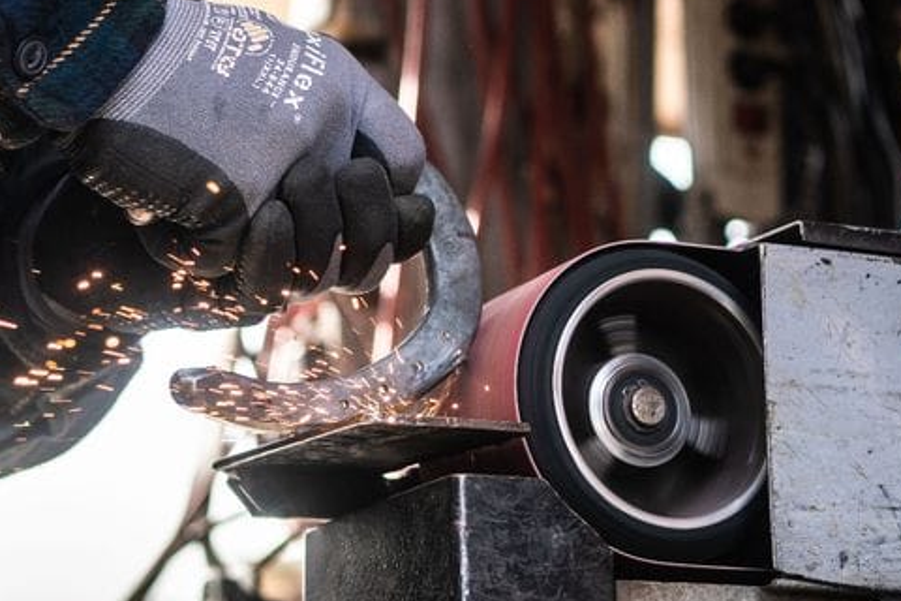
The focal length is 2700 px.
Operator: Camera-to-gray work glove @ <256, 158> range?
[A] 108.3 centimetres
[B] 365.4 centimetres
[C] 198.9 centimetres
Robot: A
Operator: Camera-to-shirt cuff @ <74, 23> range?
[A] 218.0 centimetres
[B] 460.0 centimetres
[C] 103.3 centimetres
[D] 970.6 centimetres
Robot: C
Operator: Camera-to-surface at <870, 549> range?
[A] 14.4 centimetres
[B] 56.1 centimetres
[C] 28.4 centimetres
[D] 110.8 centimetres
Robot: D
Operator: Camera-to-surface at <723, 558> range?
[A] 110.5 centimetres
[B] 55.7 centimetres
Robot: A
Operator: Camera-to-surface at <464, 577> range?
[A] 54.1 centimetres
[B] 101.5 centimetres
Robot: B
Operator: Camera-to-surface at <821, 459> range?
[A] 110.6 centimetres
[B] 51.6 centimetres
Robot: A
